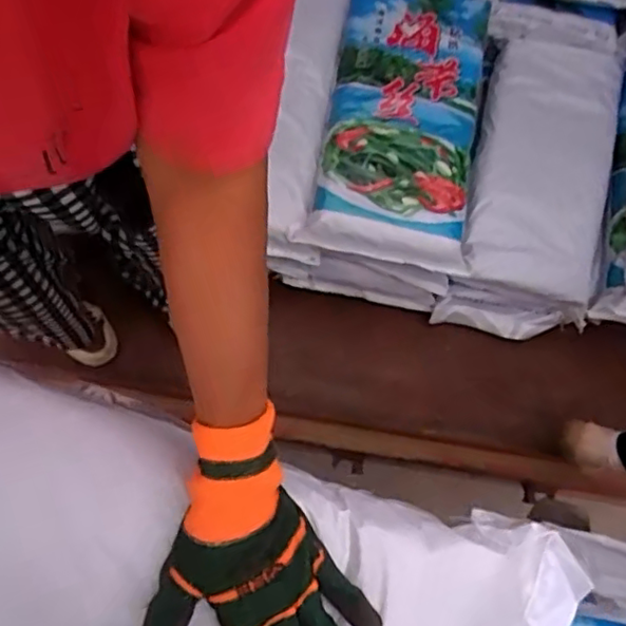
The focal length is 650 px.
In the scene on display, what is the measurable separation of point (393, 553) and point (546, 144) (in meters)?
0.984

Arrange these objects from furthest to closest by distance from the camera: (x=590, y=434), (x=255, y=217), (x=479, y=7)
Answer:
1. (x=479, y=7)
2. (x=590, y=434)
3. (x=255, y=217)

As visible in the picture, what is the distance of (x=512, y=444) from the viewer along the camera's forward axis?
1249 millimetres

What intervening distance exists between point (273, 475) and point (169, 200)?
18.8cm

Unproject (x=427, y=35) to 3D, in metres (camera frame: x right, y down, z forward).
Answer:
(0.196, -0.476, 1.128)

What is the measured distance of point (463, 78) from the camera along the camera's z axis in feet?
3.706

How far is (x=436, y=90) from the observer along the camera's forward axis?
1110 mm

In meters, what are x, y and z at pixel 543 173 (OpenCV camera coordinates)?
(0.431, -0.260, 1.218)

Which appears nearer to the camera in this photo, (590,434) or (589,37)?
(590,434)

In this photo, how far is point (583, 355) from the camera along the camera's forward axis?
4.245 ft

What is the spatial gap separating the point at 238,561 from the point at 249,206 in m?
0.214

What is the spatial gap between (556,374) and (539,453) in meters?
0.163

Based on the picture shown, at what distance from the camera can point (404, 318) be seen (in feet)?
4.205

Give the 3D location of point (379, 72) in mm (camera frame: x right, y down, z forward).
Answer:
(113, -407, 1113)

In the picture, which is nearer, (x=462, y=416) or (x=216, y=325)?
(x=216, y=325)

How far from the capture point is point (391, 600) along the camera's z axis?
0.435 metres

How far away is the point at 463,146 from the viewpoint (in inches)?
44.17

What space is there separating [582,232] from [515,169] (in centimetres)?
17.1

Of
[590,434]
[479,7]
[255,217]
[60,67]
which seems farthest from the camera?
[479,7]

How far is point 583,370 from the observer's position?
4.235 ft

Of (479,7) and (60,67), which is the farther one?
(479,7)

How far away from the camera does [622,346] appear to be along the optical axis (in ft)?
4.247

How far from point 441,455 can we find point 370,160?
566 millimetres
